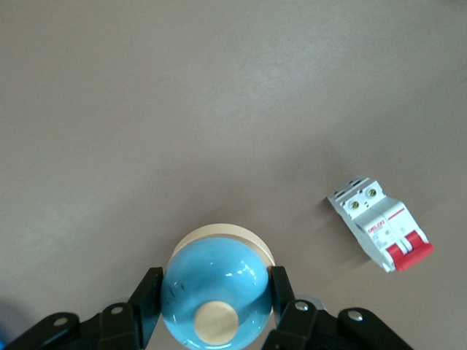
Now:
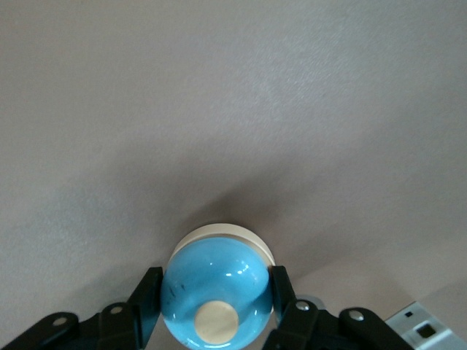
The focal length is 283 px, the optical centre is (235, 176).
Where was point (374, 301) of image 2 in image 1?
[330, 174]
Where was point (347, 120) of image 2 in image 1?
[312, 61]
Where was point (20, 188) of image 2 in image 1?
[114, 102]
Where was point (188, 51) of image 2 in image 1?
[218, 19]
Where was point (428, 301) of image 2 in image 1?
[363, 174]
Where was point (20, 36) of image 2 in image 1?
[118, 10]
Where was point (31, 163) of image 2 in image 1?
[122, 87]
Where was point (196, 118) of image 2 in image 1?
[222, 59]
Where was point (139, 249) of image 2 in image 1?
[187, 140]
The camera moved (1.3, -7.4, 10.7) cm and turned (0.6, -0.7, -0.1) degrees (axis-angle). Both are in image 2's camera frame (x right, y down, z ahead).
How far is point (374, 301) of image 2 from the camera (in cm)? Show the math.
In image 1: (330, 174)
Lens distortion: small
Corrected for the turn = (330, 174) rotated by (-0.6, 0.7, 0.1) degrees = (334, 177)
Shift in y = 177 − 301 = -124 px
Pixels from centre = 177 − 176 = 1 px
Depth = (focal length × move down − pixels from centre × move ahead) ÷ shift = (283 × (-7.4) − 1 × 10.7) ÷ (-124) = (-2094.2 − 10.7) ÷ (-124) = -2104.9 ÷ (-124) = 17.0 cm
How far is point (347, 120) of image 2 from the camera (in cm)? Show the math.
In image 1: (312, 61)
Lens distortion: small
Corrected for the turn = (312, 61) rotated by (-0.6, 0.7, 0.1) degrees = (316, 64)
Shift in y = 64 − 120 = -56 px
Pixels from centre = 64 − 176 = -112 px
Depth = (focal length × move down − pixels from centre × move ahead) ÷ shift = (283 × (-7.4) − (-112) × 10.7) ÷ (-56) = (-2094.2 − (-1198.4)) ÷ (-56) = -895.8 ÷ (-56) = 16.0 cm
